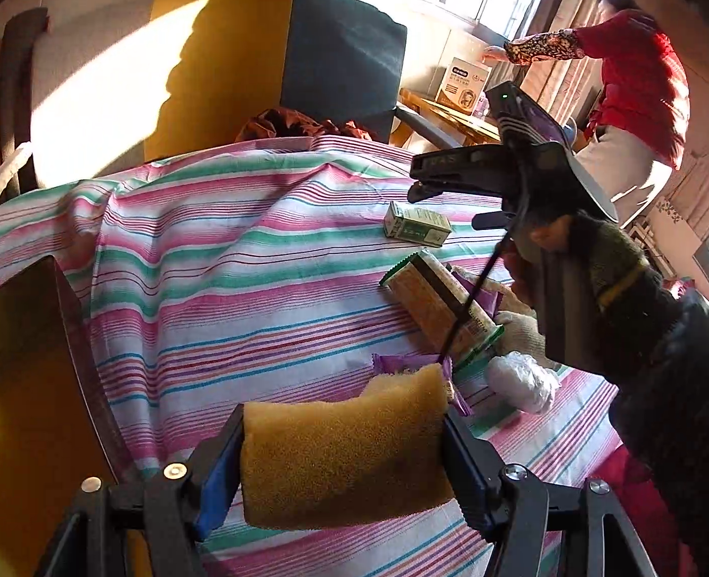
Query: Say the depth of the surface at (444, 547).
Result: around 5.5 inches
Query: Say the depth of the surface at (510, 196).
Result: around 7.6 inches
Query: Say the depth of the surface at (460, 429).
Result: around 3.3 inches
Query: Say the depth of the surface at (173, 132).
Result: around 25.9 inches
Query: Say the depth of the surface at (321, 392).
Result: around 7.8 inches
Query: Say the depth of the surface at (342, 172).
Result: around 15.7 inches
